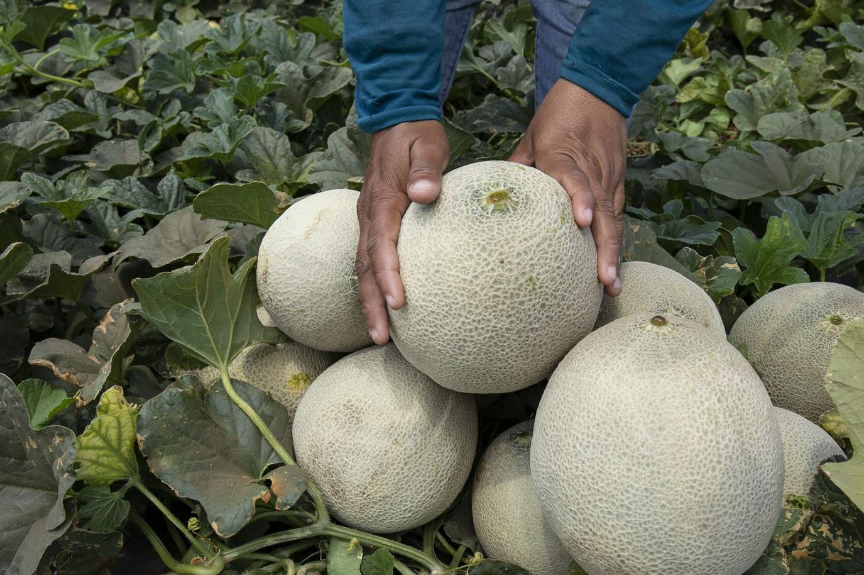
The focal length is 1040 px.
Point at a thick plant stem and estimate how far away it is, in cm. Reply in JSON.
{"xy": [273, 442], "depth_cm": 84.3}
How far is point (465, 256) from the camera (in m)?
0.74
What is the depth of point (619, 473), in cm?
70.0
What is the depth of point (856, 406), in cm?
73.8
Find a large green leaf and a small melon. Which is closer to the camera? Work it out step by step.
Large green leaf: at (216, 450), depth ≈ 82.9 cm
Small melon: at (493, 279), depth ≈ 73.5 cm
Comparison: 73.5 < 82.9
Answer: small melon
